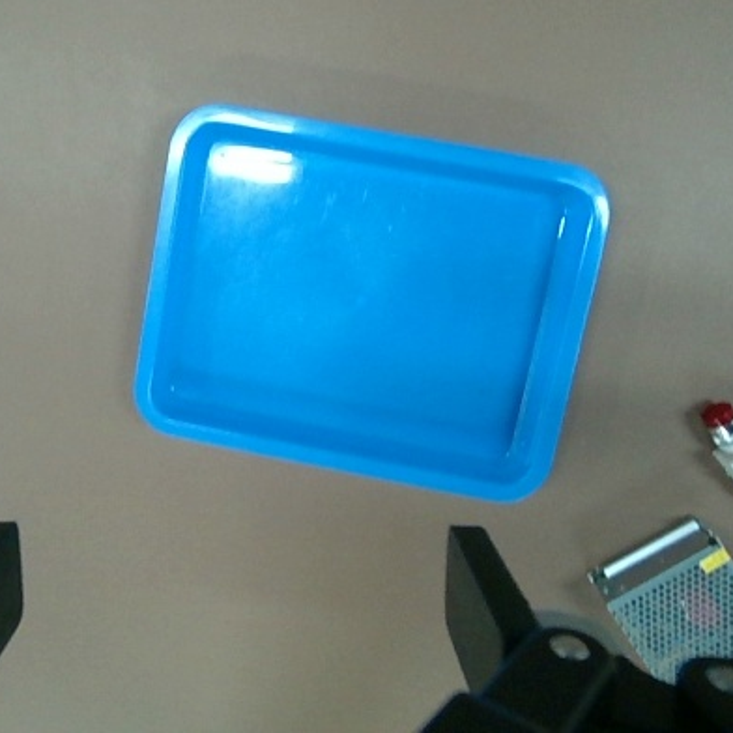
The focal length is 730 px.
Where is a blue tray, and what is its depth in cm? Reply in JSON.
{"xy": [367, 305], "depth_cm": 58.4}
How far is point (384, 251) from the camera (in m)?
0.577
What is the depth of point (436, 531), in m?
0.602
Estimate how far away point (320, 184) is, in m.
0.575
